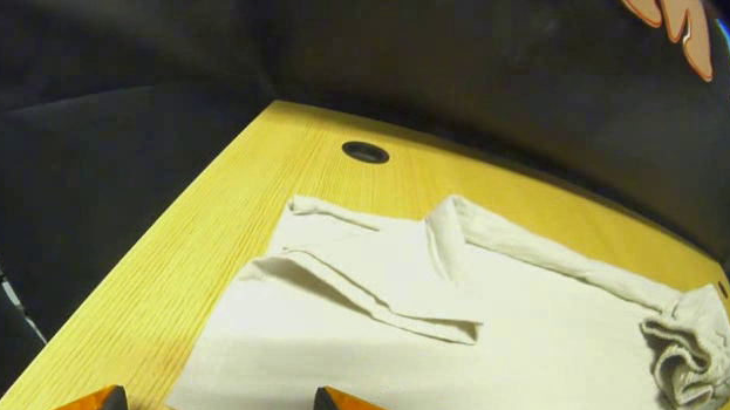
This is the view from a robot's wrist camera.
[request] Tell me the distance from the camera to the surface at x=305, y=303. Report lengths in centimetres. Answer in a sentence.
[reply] The camera is 20.7 cm from the surface at x=305, y=303.
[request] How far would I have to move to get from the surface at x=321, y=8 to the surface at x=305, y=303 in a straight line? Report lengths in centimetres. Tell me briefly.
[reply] roughly 35.9 cm
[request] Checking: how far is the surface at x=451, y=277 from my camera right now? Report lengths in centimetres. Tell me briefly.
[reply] Close to 25.7 cm.
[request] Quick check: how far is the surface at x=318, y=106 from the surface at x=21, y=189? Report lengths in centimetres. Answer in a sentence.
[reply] It comes to 42.2 cm.
